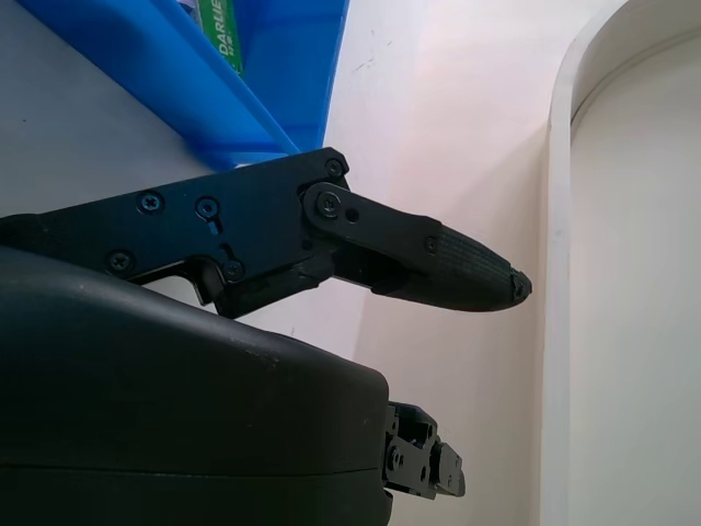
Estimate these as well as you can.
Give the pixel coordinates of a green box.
(221, 25)
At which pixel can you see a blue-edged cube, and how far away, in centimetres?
Not in frame.
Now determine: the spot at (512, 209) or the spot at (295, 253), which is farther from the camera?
The spot at (512, 209).
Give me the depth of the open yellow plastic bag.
Not in the image.
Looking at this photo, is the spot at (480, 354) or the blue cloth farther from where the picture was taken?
Not in this picture.
